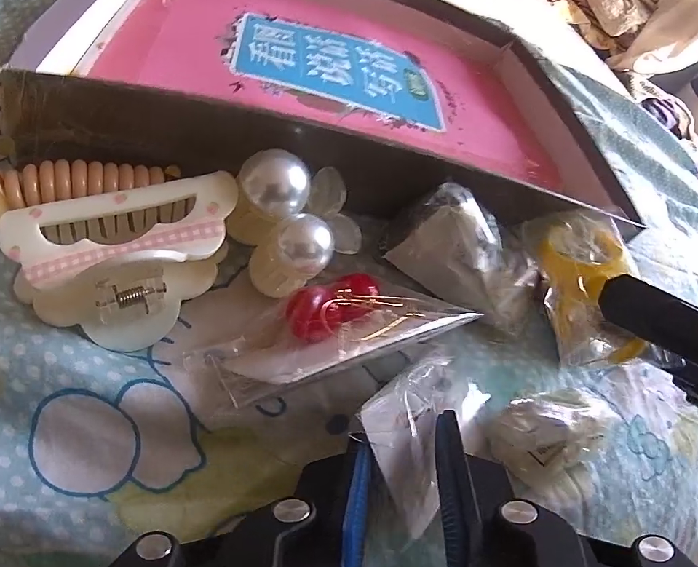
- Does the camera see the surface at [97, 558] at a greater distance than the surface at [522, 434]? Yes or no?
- No.
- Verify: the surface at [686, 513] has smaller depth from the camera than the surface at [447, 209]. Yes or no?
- No.
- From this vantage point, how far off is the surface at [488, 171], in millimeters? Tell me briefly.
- Roughly 159 mm from the viewpoint.
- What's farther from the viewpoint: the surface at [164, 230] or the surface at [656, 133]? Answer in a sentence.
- I think the surface at [656, 133].
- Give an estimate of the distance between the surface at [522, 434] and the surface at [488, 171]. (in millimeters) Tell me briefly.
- approx 97 mm
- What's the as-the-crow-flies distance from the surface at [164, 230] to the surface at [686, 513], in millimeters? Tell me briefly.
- Close to 284 mm.
